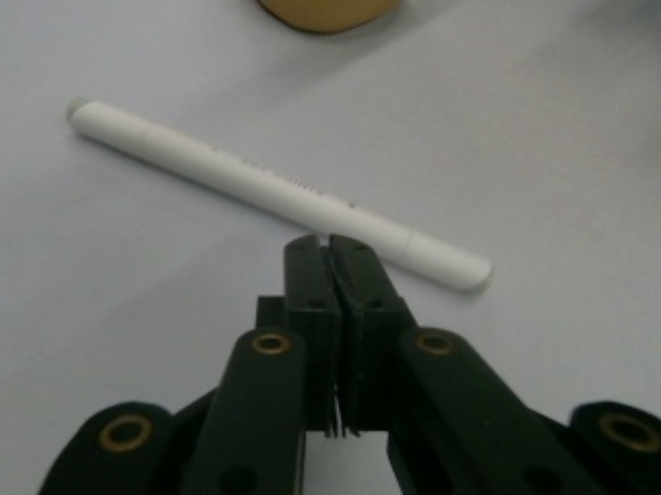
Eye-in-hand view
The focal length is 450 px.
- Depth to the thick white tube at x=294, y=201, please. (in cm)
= 14.7
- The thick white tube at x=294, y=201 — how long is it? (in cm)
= 15.1
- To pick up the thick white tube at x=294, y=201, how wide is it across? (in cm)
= 1.2
